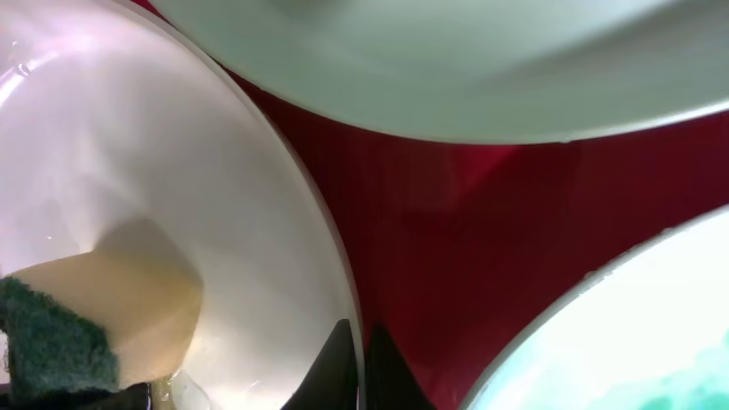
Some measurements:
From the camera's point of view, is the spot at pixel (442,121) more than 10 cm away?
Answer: Nope
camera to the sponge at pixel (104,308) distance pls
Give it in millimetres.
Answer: 102 mm
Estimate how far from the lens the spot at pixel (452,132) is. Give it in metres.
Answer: 0.077 m
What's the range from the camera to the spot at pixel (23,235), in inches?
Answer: 5.5 in
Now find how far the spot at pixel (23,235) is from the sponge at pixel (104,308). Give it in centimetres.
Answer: 7.0 cm
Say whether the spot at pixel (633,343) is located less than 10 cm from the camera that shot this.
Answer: Yep
